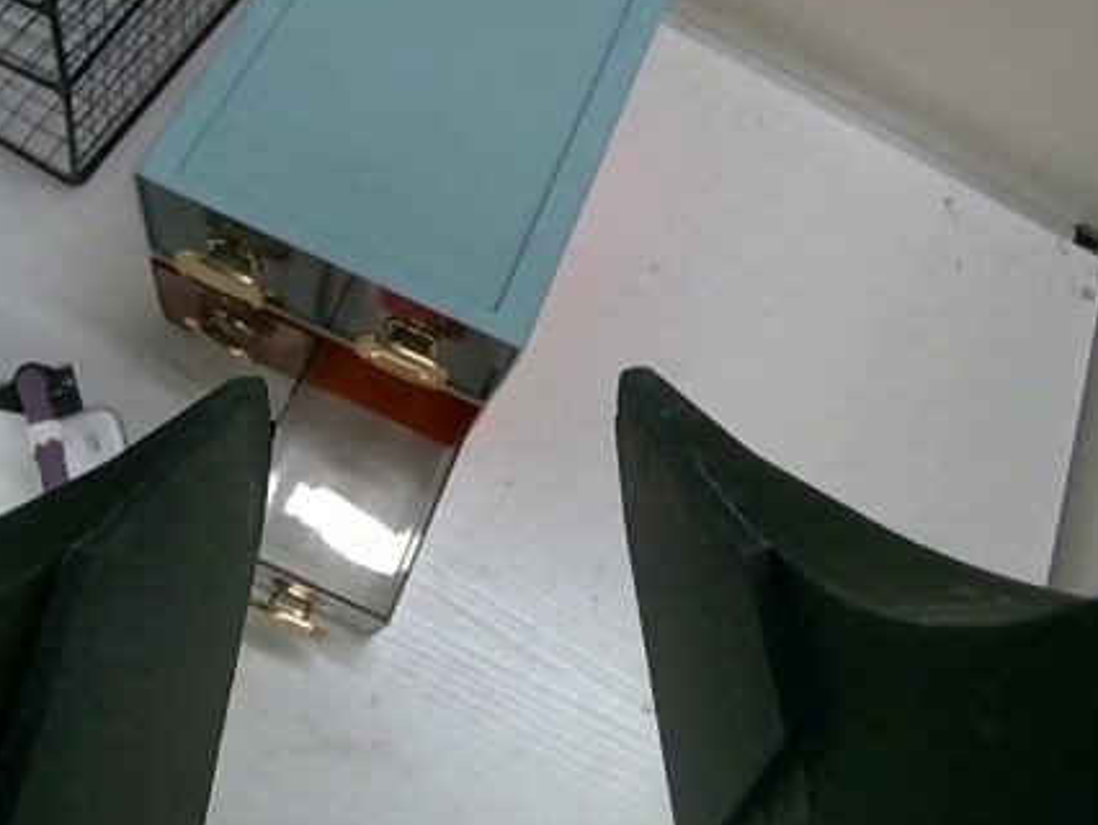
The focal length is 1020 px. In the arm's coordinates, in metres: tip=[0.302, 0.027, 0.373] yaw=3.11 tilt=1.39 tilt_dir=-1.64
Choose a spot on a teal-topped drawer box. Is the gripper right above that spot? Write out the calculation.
Teal-topped drawer box: at (367, 179)
Where the gripper would land: (306, 688)
Error right in the image ≈ 0.003 m
Error up in the image ≈ 0.170 m
Image right, in the arm's axes = (cos(yaw), sin(yaw)) = (cos(3.11), sin(3.11)) = (-1.000, 0.032)
Image up, in the arm's axes = (-sin(yaw), cos(yaw)) = (-0.032, -1.000)
Move = error right × image right + error up × image up = 0.003 × (-1.000, 0.032) + 0.170 × (-0.032, -1.000) = (-0.008, -0.170) m
Goal = tip + move = (0.302, 0.027) + (-0.008, -0.170) = (0.294, -0.143) m
Length of the move = √((-0.008)² + (-0.170)²) = 0.170 m
Lined up (within 0.02 m)? 0.170 ≥ 0.02, so no
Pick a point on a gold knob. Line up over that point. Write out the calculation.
Gold knob: at (408, 346)
Where the gripper would land: (306, 688)
Error right in the image ≈ 0.025 m
Error up in the image ≈ 0.114 m
Image right, in the arm's axes = (cos(yaw), sin(yaw)) = (cos(3.11), sin(3.11)) = (-1.000, 0.032)
Image up, in the arm's axes = (-sin(yaw), cos(yaw)) = (-0.032, -1.000)
Move = error right × image right + error up × image up = 0.025 × (-1.000, 0.032) + 0.114 × (-0.032, -1.000) = (-0.029, -0.113) m
Goal = tip + move = (0.302, 0.027) + (-0.029, -0.113) = (0.273, -0.086) m
Length of the move = √((-0.029)² + (-0.113)²) = 0.117 m
Lined up already (within 0.02 m)? 0.117 ≥ 0.02, so no
